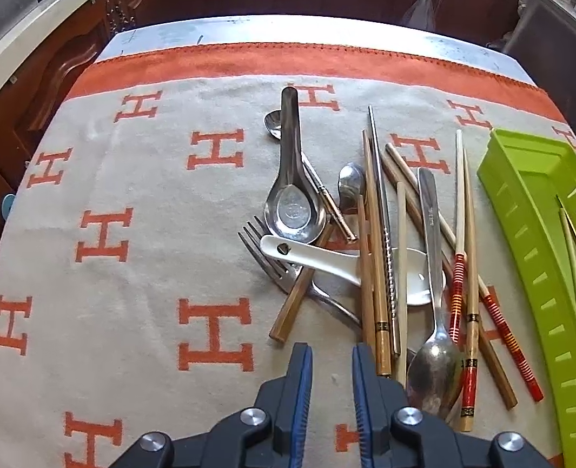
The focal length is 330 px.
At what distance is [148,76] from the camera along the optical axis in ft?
1.056

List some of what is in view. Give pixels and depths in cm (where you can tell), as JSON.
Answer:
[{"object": "green tray", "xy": [531, 225], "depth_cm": 19.4}, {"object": "orange-and-cream cloth", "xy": [126, 301], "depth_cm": 19.8}, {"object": "metal spoon", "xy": [432, 366], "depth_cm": 16.8}, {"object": "fork", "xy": [264, 255]}, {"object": "steel soup spoon", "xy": [293, 198], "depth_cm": 24.0}, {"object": "white ceramic spoon", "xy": [320, 260], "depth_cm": 19.2}]

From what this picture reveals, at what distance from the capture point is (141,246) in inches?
8.58

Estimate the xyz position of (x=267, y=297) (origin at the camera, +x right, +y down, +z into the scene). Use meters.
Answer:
(-0.013, 0.039, 0.203)

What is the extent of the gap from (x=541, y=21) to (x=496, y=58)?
23.33 inches

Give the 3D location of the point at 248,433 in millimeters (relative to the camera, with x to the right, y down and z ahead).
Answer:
(-11, 46, 68)

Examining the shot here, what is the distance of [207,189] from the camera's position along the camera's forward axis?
24.3 centimetres

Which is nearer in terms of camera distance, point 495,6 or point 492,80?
point 492,80

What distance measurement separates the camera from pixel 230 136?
272mm

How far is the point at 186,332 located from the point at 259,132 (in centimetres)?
17.2

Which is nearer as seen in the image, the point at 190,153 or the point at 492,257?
the point at 492,257

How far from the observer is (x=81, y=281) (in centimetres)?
20.3

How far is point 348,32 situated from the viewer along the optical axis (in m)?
0.392

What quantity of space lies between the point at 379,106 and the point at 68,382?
347mm

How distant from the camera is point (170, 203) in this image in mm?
237

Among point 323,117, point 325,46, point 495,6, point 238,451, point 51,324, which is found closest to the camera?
point 238,451

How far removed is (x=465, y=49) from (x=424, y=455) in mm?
552

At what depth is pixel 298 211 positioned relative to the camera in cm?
23.4
